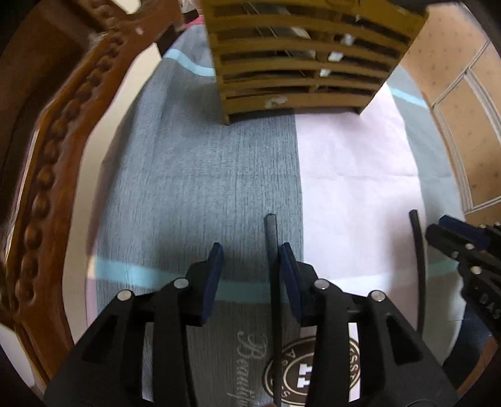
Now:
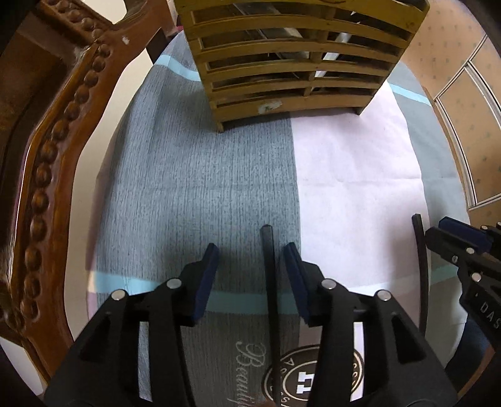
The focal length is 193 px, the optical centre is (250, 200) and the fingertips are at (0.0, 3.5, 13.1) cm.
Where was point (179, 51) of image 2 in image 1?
[188, 46]
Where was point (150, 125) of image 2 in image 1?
[158, 115]
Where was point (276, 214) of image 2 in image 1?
[280, 204]
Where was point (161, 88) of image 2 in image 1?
[169, 80]
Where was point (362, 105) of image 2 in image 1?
[362, 105]
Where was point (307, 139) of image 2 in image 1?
[311, 134]
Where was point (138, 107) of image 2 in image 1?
[147, 97]
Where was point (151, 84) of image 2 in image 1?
[161, 75]
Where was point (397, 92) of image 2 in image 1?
[396, 95]
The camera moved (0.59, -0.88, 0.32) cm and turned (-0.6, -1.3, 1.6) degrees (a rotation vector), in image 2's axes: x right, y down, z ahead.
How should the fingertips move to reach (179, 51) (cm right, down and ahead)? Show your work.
In image 1: (188, 46)
Lens distortion: too large to triangulate
Depth ≈ 15.7 cm
Right of the camera ≈ -8.0 cm
Down from the camera ≈ -16.6 cm
From the fingertips = (right, down, depth) - fingertips = (-8.0, -16.6, 15.7) - (0.0, 3.5, 13.1) = (-8.0, -20.1, 2.6) cm
Is that point where the fingertips would close? no
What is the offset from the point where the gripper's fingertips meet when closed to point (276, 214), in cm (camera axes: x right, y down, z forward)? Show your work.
In image 1: (280, 204)
Lens distortion: small
Without the rotation = (280, 204) rotated by (0.6, 1.3, -1.6) degrees = (285, 201)
Disparity in y = 201 - 214 = -13 px
Pixels from centre = 201 - 200 = 1 px
Depth = (focal length × move down - pixels from centre × move ahead) / disparity = (193 × (-0.88) - 1 × 0.32) / (-13) = (-169.84 - 0.32) / (-13) = -170.16 / (-13) = 13.1 cm
Right of the camera = (x - centre x) × depth / focal length = (276 - 250) × 13.1 / 193 = 1.8 cm
Down from the camera = (y - centre y) × depth / focal length = (214 - 200) × 13.1 / 193 = 1.0 cm
From the fingertips = (right, down, depth) - fingertips = (1.8, 1.0, 13.1) - (0.0, 3.5, 13.1) = (1.8, -2.5, 0.0) cm
Is that point where the fingertips would close? no
